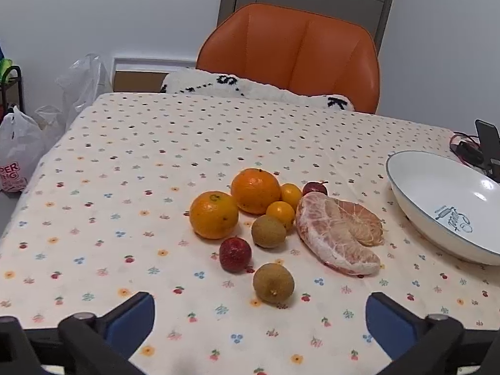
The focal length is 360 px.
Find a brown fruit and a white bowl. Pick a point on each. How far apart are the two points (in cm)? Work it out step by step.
Brown fruit: at (271, 282), depth ≈ 23.2 cm
White bowl: at (465, 212), depth ≈ 39.1 cm
Difference in the image plane ≈ 24.6 cm
Depth difference = 39.1 - 23.2 = 15.9 cm
Distance = √(difference in the image plane² + depth difference²) = √(24.6² + 15.9²) = 29.3 cm
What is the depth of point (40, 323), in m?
0.185
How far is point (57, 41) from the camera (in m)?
1.425
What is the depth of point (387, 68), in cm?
173.8
